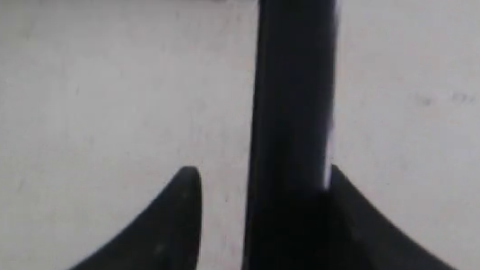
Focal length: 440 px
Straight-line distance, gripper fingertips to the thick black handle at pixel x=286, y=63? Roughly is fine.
around 5cm
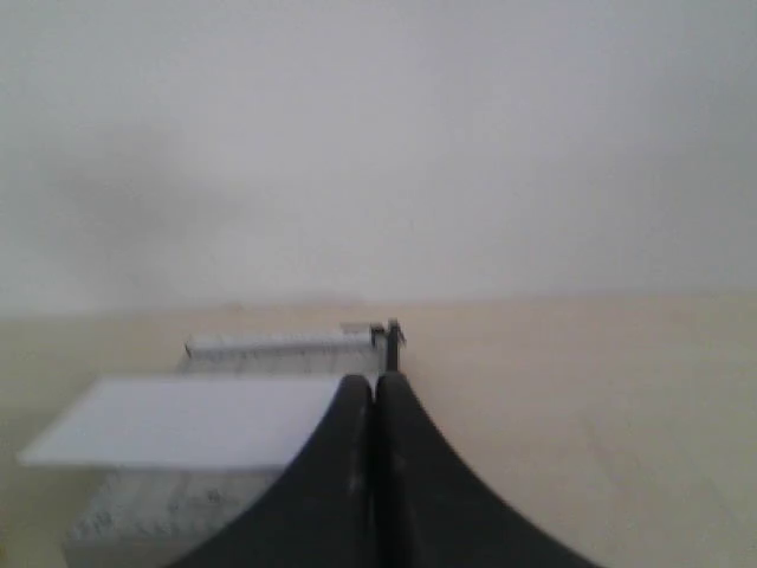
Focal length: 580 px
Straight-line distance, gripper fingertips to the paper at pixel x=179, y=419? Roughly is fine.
around 35cm
